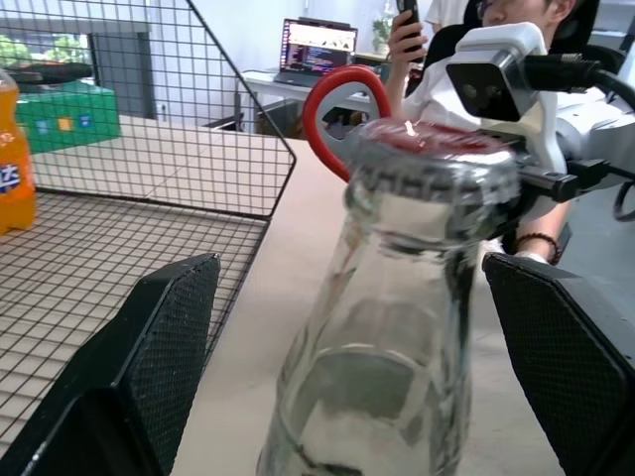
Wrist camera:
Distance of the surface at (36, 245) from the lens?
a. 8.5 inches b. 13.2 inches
b. 13.2 inches
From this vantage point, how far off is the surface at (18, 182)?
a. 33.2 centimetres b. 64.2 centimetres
a. 33.2 centimetres
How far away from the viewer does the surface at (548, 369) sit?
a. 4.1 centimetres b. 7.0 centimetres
b. 7.0 centimetres
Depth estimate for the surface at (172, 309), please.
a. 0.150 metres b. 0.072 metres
b. 0.072 metres
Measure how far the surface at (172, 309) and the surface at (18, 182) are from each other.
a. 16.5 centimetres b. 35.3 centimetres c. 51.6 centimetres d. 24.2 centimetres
b. 35.3 centimetres
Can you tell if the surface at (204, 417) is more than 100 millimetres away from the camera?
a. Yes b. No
a. Yes
